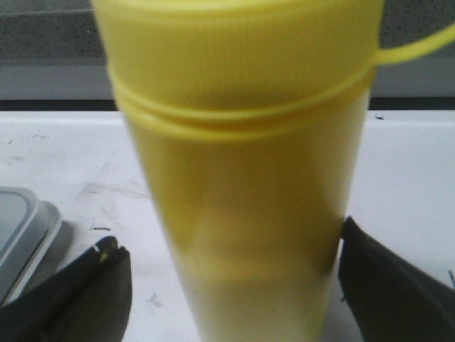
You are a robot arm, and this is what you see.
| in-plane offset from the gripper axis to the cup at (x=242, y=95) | 0.1 cm to the right, then 5.7 cm up |
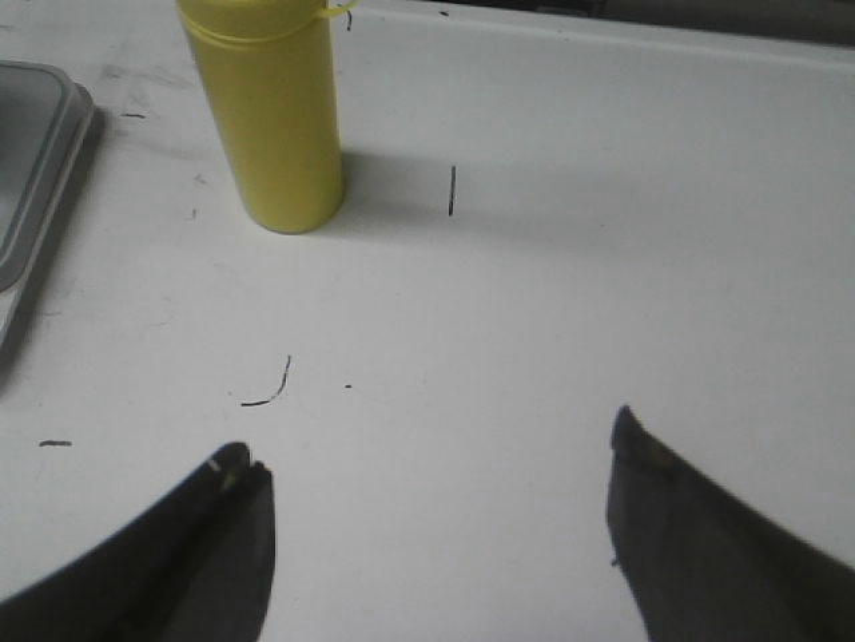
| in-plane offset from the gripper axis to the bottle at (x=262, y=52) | 7.1 cm to the left, then 7.2 cm up |
